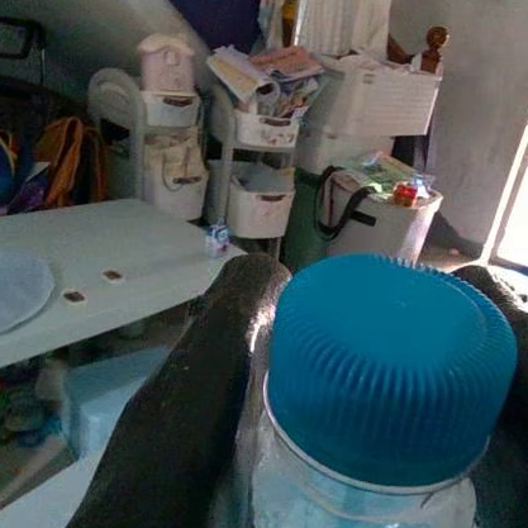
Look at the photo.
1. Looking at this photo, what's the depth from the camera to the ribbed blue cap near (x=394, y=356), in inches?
The camera is 2.4 in from the ribbed blue cap near (x=394, y=356).
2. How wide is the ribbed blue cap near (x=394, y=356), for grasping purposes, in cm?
Somewhere near 2.9 cm.
